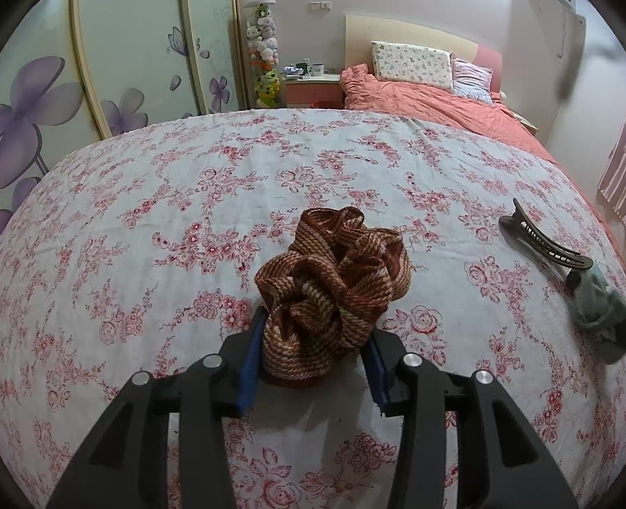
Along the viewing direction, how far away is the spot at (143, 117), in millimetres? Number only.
751
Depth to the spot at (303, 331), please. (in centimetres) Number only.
9.5
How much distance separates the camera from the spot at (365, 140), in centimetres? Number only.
24.8
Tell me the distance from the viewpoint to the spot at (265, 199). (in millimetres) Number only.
185
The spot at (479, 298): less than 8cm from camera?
No.
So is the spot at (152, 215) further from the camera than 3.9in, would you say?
Yes.
